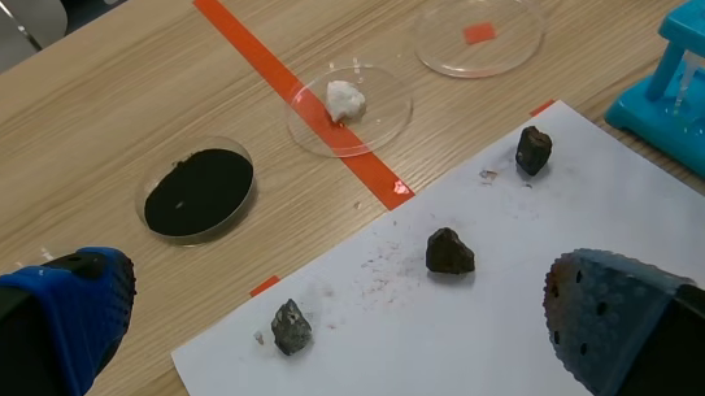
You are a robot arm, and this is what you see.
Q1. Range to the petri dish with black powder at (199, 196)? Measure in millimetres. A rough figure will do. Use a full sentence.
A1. The camera is 361mm from the petri dish with black powder at (199, 196).

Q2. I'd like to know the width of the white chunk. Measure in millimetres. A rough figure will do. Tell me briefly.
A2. Somewhere near 28mm.

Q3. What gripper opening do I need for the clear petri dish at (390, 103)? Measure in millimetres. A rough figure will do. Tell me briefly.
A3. Maybe 90mm.

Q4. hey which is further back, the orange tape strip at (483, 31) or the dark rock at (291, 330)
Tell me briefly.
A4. That would be the orange tape strip.

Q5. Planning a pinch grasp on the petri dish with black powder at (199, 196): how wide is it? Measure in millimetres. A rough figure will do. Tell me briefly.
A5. roughly 90mm

